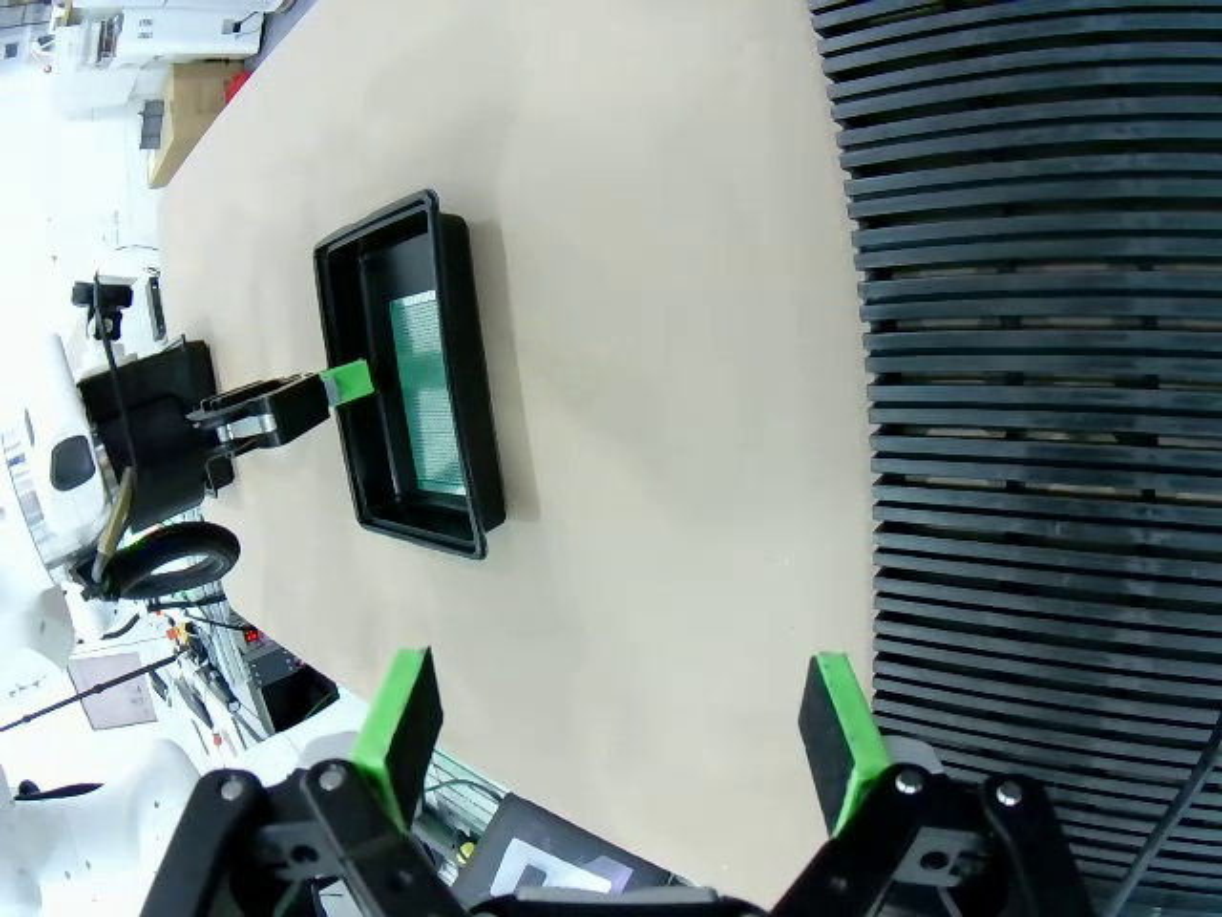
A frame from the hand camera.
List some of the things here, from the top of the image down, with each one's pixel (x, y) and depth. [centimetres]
cardboard box: [193, 92], 209.2 cm
black slatted panel: [1033, 188], 14.9 cm
black plastic tray: [407, 249], 37.3 cm
green mesh sheet: [415, 319], 38.3 cm

